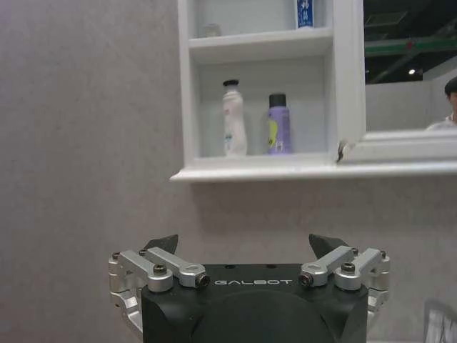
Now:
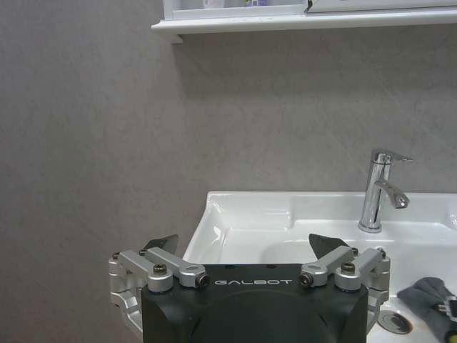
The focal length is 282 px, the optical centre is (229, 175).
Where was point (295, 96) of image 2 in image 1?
[324, 234]
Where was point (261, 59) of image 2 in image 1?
[285, 195]
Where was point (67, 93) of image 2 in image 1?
[77, 227]
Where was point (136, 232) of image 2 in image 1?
out of view
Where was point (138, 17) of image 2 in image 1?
[156, 154]
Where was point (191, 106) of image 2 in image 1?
[208, 243]
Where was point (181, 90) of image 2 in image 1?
[198, 226]
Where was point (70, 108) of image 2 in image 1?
[78, 242]
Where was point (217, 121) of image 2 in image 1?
[238, 260]
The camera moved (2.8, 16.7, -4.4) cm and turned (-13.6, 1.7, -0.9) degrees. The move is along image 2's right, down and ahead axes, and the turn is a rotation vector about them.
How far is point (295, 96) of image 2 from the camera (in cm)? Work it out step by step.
In image 1: (324, 234)
Lens distortion: small
Without the rotation = (324, 234) rotated by (13.6, -1.7, 0.9) degrees = (312, 167)
Parallax in y = 167 - 96 = 71 px
Pixels from centre = 167 - 175 = -8 px
Depth = (focal length * move down - pixels from centre * move ahead) / parallax = (282 * 16.7 - (-8) * (-4.4)) / 71 = (4709.4 - 35.2) / 71 = 4674.2 / 71 = 65.8 cm
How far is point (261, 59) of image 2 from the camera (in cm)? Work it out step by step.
In image 1: (285, 195)
Lens distortion: small
Without the rotation = (285, 195) rotated by (13.6, -1.7, 0.9) degrees = (277, 128)
Parallax in y = 128 - 59 = 69 px
Pixels from centre = 128 - 175 = -47 px
Depth = (focal length * move down - pixels from centre * move ahead) / parallax = (282 * 16.7 - (-47) * (-4.4)) / 69 = (4709.4 - 206.8) / 69 = 4502.6 / 69 = 65.3 cm
